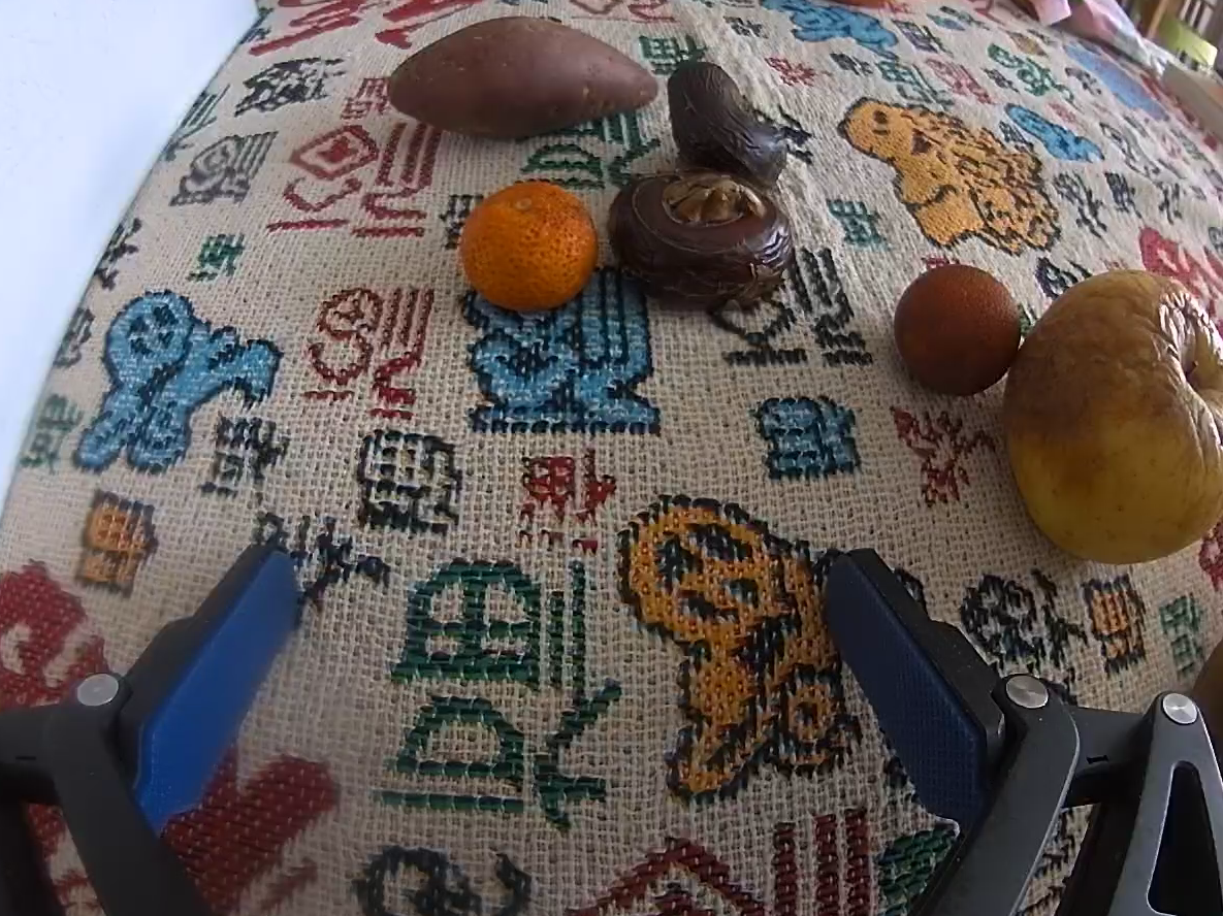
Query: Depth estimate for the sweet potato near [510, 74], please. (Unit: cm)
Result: Approximately 17.2 centimeters.
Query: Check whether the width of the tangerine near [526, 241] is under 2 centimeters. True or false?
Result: False.
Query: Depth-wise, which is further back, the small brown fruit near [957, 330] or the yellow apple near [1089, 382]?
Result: That's the small brown fruit.
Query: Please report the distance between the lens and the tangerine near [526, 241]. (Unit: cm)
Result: I'd estimate 13.5 centimeters.
